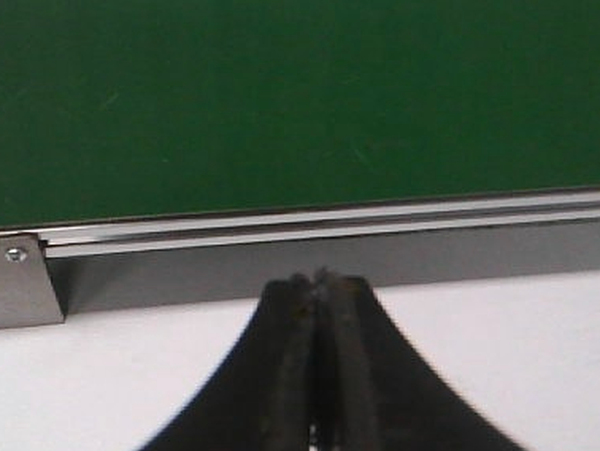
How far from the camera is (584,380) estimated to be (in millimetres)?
348

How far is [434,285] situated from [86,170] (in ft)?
0.550

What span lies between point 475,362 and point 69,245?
0.180 meters

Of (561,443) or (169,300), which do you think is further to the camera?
(169,300)

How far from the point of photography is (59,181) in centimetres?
30.5

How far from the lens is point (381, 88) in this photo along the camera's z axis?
34.4 cm

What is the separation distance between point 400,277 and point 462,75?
0.324 ft

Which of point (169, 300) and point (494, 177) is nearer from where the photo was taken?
point (494, 177)

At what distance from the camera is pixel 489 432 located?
0.253 ft

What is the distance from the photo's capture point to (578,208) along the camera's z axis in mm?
328

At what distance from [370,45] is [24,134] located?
158mm

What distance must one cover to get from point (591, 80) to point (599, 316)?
0.360 feet

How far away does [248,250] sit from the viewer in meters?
0.375

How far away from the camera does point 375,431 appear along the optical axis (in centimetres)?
7.6

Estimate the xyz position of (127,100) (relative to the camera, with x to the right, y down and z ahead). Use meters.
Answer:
(-0.074, -0.053, 0.331)

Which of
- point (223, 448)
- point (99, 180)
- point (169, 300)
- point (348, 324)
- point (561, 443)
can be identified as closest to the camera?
point (223, 448)

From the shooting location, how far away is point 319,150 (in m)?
0.322

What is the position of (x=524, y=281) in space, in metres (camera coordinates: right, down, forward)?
(0.107, 0.027, 0.375)

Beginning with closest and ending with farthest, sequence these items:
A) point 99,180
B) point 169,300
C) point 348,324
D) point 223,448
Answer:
point 223,448
point 348,324
point 99,180
point 169,300

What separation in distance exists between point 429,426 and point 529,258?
0.321m

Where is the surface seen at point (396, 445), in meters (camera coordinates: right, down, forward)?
(0.009, 0.020, 0.073)

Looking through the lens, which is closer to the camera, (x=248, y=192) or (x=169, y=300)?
(x=248, y=192)

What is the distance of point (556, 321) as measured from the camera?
364 mm
